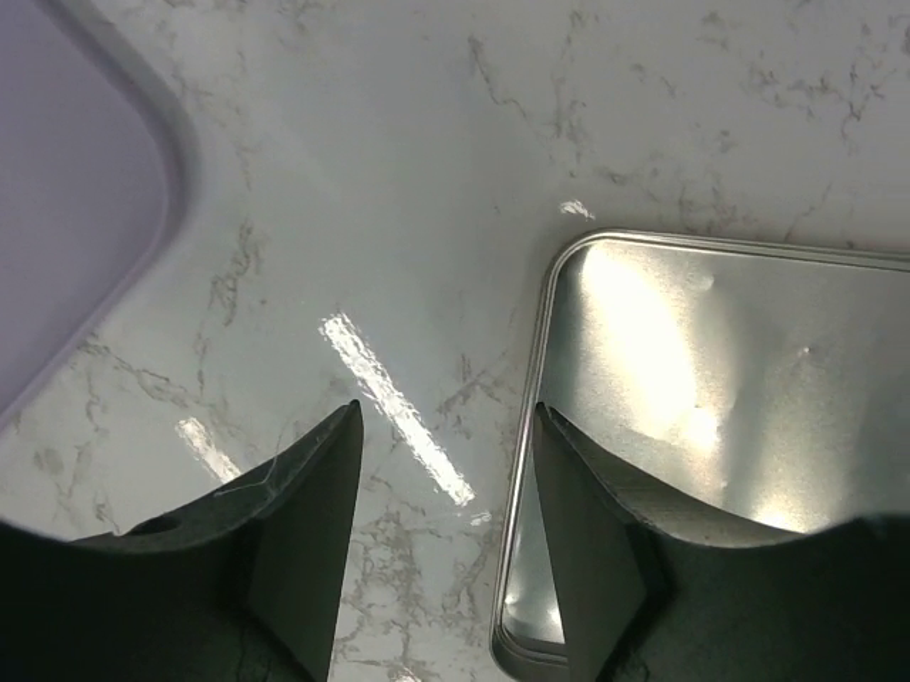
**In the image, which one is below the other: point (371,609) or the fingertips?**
Point (371,609)

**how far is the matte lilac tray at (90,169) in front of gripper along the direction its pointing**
Around 9.0 centimeters

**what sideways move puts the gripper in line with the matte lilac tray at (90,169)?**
Left 12.4 centimeters

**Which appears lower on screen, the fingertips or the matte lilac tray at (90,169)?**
The fingertips

